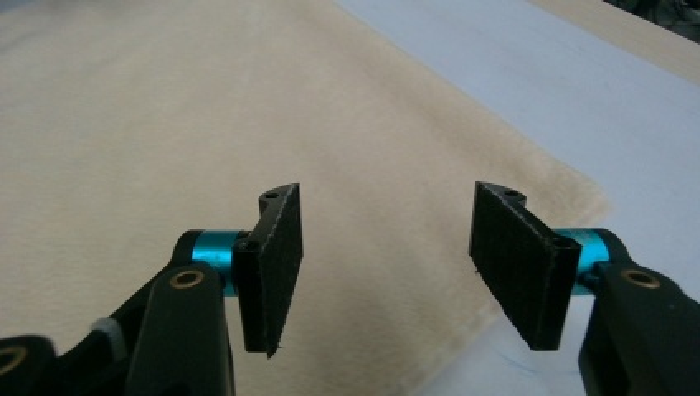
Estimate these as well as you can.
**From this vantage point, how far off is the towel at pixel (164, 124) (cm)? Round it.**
~20 cm

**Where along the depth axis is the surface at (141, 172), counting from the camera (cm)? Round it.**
~18 cm

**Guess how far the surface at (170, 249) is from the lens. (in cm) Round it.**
~16 cm

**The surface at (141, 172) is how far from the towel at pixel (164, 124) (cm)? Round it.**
~3 cm

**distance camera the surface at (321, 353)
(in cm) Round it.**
~13 cm

